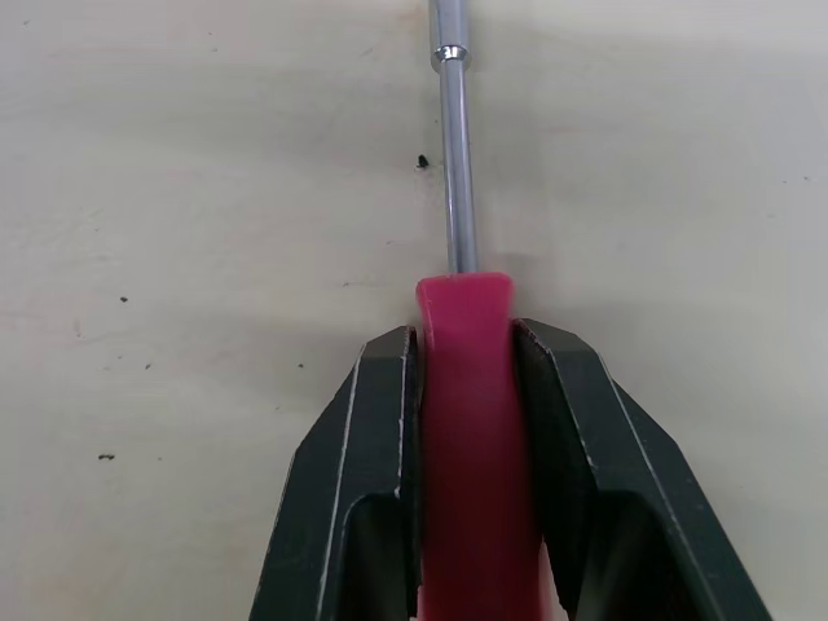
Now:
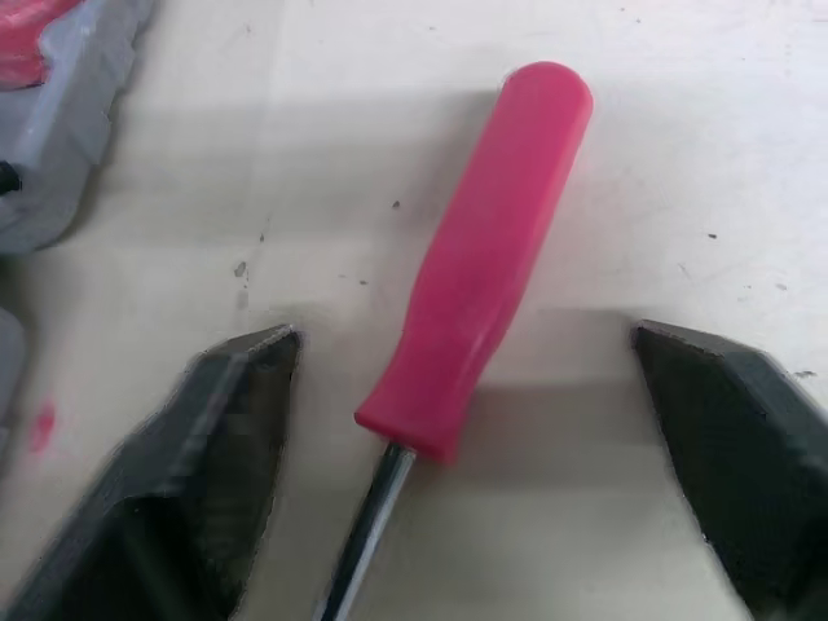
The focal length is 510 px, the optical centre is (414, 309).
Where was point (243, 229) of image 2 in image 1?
out of view
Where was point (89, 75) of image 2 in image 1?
out of view
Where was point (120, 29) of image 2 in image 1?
out of view
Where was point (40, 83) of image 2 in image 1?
out of view
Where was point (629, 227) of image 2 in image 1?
[33, 277]
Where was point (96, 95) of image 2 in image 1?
out of view
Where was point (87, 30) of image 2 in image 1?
out of view
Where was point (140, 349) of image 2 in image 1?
out of view
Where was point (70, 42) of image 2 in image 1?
out of view
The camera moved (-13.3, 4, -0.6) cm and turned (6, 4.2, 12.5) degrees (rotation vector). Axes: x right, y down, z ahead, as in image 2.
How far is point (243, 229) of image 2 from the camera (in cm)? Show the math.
In image 1: out of view, so can't triangulate
Depth by eye ≈ 11.4 cm
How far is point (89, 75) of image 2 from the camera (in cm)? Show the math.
In image 1: out of view, so can't triangulate
Depth by eye ≈ 11.8 cm
